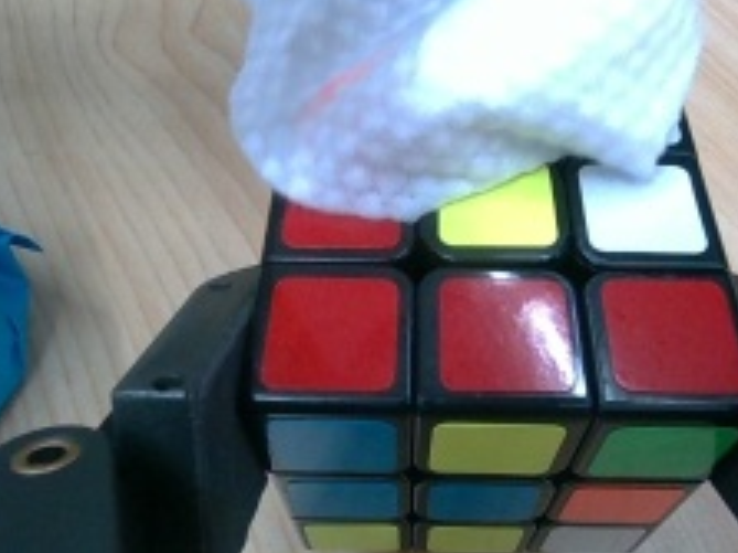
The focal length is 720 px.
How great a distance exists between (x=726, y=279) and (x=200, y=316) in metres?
0.055

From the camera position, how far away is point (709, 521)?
0.143 meters

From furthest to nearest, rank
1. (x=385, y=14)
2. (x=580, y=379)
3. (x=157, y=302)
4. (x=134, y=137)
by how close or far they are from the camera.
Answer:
1. (x=134, y=137)
2. (x=157, y=302)
3. (x=385, y=14)
4. (x=580, y=379)

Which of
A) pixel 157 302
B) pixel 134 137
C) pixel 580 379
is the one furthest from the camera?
pixel 134 137

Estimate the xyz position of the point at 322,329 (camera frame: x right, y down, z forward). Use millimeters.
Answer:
(-4, 5, 71)

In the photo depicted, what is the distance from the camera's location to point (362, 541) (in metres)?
0.101

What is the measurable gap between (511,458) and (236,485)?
2.8 cm

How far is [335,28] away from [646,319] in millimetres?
52

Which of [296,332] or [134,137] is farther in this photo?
[134,137]

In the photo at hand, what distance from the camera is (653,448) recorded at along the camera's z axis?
0.072 metres

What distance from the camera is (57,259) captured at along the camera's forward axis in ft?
0.606

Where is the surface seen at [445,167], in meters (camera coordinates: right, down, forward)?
(0.009, -0.013, 0.086)

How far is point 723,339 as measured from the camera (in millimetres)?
69

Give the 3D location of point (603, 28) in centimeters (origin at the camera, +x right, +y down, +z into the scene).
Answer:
(2.8, -3.0, 8.6)

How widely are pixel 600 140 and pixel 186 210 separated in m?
0.134

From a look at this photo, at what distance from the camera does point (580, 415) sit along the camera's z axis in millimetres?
66

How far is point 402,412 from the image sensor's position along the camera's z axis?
0.067 m

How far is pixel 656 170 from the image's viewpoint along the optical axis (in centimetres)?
8.3

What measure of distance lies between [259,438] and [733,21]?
0.802ft

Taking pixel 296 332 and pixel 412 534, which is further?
pixel 412 534

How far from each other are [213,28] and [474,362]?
0.205 metres

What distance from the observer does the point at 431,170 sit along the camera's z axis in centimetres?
8.7

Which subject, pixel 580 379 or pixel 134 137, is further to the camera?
pixel 134 137
